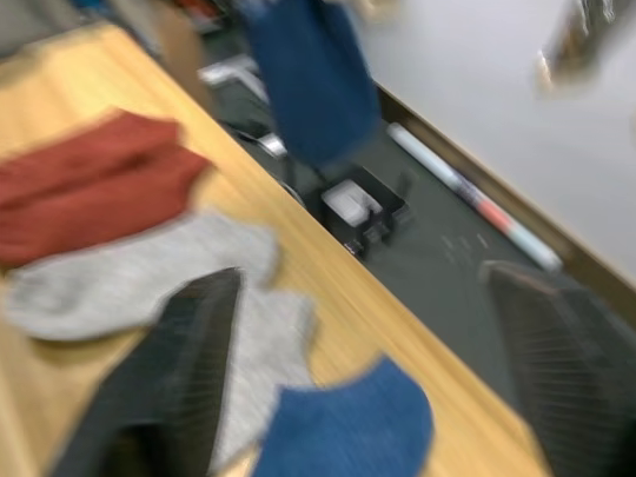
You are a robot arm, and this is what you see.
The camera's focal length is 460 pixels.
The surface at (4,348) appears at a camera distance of 33.9 centimeters.
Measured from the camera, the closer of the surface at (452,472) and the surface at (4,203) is the surface at (452,472).
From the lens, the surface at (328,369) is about 32.0 centimeters away.
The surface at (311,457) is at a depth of 27.8 centimeters.
